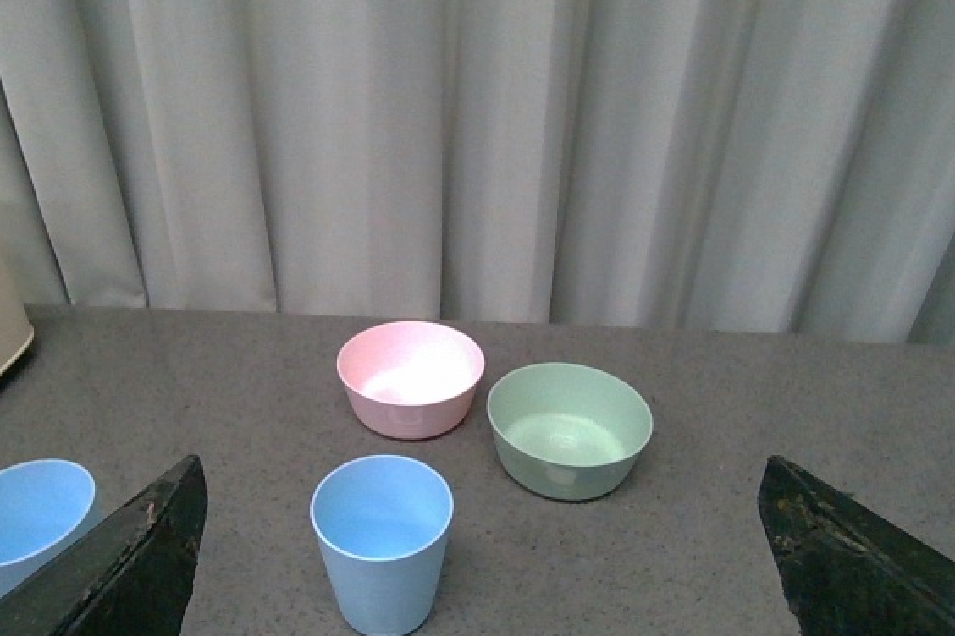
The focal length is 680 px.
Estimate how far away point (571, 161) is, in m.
0.647
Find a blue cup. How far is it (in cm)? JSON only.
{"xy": [385, 508], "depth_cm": 41.4}
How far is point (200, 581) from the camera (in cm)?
42.1
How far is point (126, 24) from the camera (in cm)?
57.9
